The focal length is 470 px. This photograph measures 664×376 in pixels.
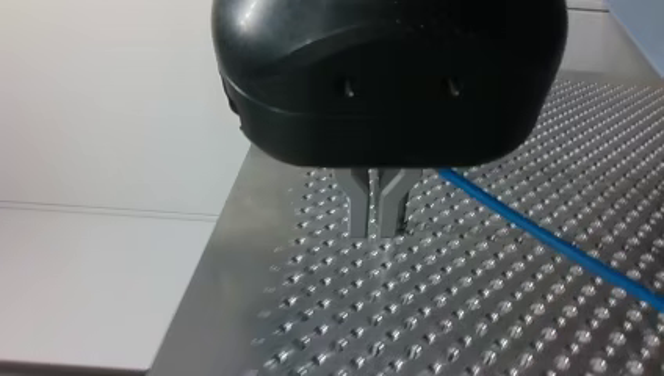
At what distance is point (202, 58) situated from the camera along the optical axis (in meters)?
1.231

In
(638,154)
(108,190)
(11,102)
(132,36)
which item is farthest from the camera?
(108,190)

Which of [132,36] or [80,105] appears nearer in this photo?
[132,36]

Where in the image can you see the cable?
[548, 238]

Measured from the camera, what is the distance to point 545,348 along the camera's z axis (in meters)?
0.265

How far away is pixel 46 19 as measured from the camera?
3.890 ft

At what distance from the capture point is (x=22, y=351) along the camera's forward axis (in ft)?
3.426

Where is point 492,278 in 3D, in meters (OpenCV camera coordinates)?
(0.102, 0.049, 0.313)

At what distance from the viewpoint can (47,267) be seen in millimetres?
1276

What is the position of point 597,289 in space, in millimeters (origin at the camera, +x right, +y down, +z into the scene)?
(169, 56, 311)

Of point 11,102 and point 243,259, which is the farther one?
point 11,102

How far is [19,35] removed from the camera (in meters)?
1.208

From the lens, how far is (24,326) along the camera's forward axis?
110.3 centimetres

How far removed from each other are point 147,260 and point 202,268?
43.99 inches

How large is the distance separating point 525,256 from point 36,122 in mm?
1422

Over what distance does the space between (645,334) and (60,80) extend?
1409mm

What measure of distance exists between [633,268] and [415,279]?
0.158 m

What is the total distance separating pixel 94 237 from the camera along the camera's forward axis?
1397 mm
